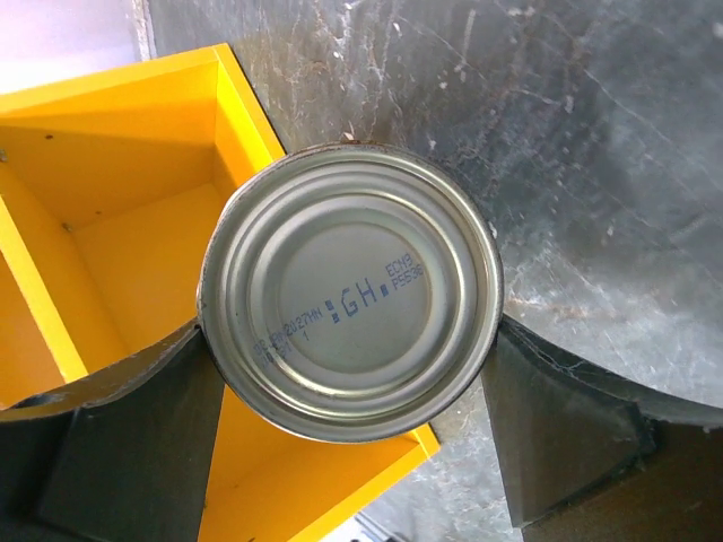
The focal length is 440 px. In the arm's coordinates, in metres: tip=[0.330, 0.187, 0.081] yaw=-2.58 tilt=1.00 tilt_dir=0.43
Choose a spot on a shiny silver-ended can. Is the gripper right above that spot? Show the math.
Shiny silver-ended can: at (350, 288)
Spot straight below the gripper: (505, 246)
Offset right in the image ≈ 0.011 m (measured parallel to the ground, though from here the point appears left of the landing spot)
Offset up in the image ≈ 0.030 m (measured parallel to the ground, though from here the point appears below the landing spot)
Image right, in the arm's axes = (cos(yaw), sin(yaw)) = (cos(-2.58), sin(-2.58)) = (-0.846, -0.533)
Image up, in the arm's axes = (-sin(yaw), cos(yaw)) = (0.533, -0.846)
Move = offset right × image right + offset up × image up = 0.011 × (-0.846, -0.533) + 0.030 × (0.533, -0.846) = (0.007, -0.031) m
New position = tip + move = (0.330, 0.187) + (0.007, -0.031) = (0.337, 0.156) m
Length of the move = √(0.007² + (-0.031)²) = 0.032 m
Lined up (within 0.02 m)? 0.032 ≥ 0.02, so no
